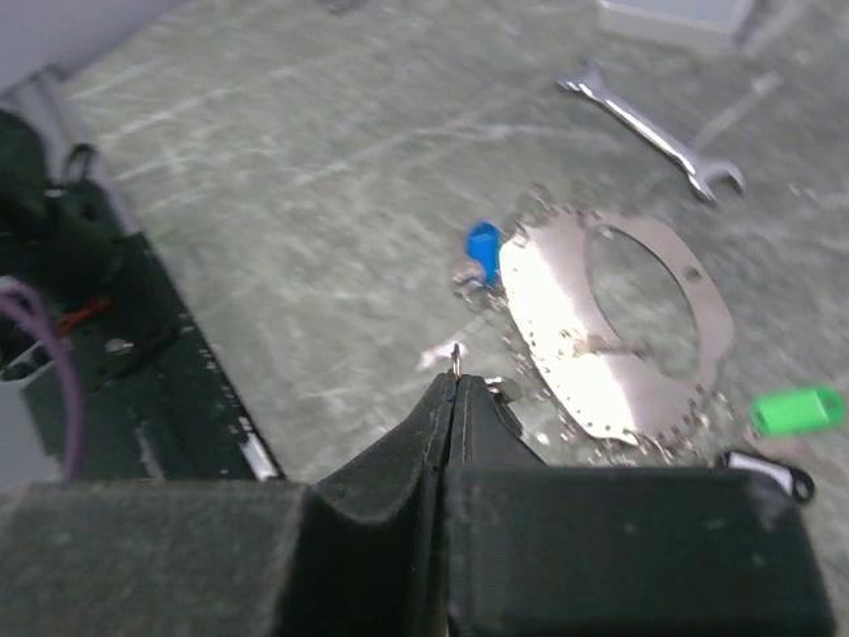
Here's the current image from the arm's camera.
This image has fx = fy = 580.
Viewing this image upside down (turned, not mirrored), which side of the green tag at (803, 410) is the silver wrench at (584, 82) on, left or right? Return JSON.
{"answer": "right"}

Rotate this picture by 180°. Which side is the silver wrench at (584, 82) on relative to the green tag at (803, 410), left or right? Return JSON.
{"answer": "right"}

